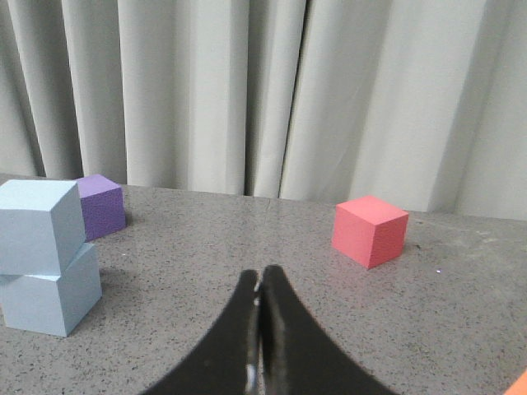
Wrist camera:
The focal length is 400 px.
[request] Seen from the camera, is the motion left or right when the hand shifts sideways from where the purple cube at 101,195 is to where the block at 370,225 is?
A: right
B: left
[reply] A
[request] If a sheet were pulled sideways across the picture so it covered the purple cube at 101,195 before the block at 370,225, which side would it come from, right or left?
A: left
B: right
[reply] A
